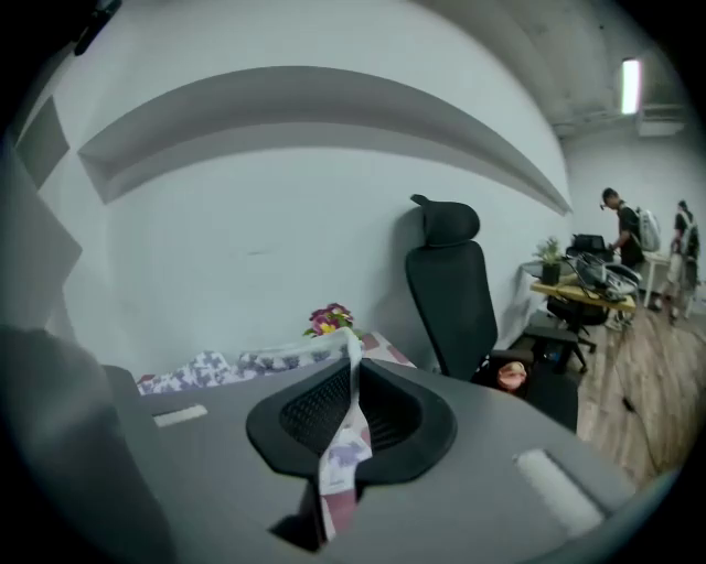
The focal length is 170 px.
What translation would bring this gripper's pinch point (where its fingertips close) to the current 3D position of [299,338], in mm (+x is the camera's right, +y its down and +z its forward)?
(-163, 131, 367)

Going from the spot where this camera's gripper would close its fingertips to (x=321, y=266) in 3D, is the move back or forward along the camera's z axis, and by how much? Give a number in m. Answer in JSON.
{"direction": "forward", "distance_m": 0.362}

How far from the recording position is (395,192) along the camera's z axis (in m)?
0.510

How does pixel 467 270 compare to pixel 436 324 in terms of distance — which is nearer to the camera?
pixel 436 324

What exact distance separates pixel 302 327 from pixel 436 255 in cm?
44.4

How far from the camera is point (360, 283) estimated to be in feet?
1.696

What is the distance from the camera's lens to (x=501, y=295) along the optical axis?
0.862m

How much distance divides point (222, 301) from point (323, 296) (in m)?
0.291

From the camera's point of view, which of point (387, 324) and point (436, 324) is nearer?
point (436, 324)

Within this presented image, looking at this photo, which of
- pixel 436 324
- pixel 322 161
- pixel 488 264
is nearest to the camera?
pixel 436 324

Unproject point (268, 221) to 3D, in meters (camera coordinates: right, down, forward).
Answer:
(-0.231, -0.150, 0.402)

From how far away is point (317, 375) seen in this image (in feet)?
0.275

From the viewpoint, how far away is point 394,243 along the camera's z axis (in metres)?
0.537

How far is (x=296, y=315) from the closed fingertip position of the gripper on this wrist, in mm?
397

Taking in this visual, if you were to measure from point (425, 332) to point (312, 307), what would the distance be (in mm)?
474

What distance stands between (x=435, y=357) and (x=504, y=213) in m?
0.936

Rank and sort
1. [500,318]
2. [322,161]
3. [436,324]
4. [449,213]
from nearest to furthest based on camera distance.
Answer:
[436,324], [322,161], [449,213], [500,318]

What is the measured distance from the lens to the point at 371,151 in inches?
18.09

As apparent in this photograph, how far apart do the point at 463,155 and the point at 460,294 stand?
2.191 ft

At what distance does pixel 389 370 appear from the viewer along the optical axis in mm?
89

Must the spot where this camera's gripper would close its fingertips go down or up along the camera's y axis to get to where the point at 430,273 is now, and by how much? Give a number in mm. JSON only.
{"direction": "up", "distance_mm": 64}

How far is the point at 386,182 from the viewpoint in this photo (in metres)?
0.495

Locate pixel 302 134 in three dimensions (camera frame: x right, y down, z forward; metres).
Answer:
(-0.154, -0.419, 0.385)

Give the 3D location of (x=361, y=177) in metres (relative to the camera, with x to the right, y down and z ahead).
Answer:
(0.018, -0.308, 0.465)

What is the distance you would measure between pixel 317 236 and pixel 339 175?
19.4 centimetres

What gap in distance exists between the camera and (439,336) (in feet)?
1.226
